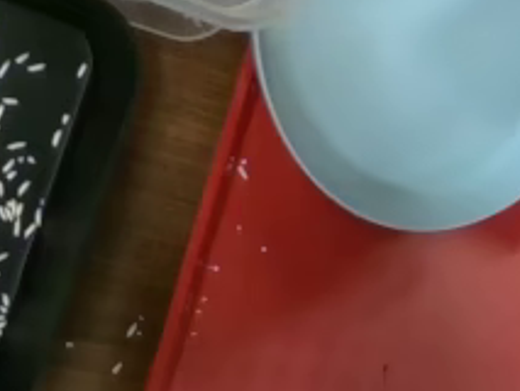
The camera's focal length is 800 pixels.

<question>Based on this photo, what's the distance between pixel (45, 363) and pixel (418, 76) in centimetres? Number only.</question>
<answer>19.3</answer>
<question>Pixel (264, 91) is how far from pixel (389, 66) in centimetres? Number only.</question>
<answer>6.1</answer>
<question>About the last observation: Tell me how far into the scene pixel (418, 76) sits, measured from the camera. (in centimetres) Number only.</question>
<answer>34.5</answer>
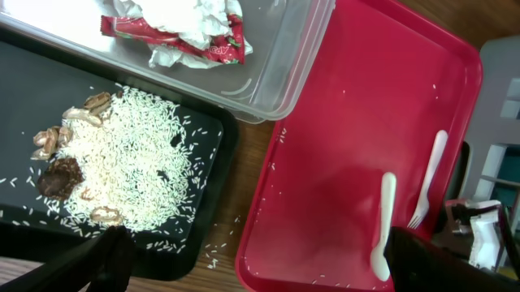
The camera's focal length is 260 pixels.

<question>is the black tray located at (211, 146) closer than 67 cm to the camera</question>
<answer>yes</answer>
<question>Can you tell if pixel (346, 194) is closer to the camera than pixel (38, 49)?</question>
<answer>no</answer>
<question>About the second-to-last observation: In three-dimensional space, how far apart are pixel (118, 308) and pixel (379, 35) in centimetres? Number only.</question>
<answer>15.7</answer>
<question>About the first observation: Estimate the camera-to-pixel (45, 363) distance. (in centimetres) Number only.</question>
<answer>30.4</answer>
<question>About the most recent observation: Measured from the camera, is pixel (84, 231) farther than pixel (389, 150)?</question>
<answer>no</answer>
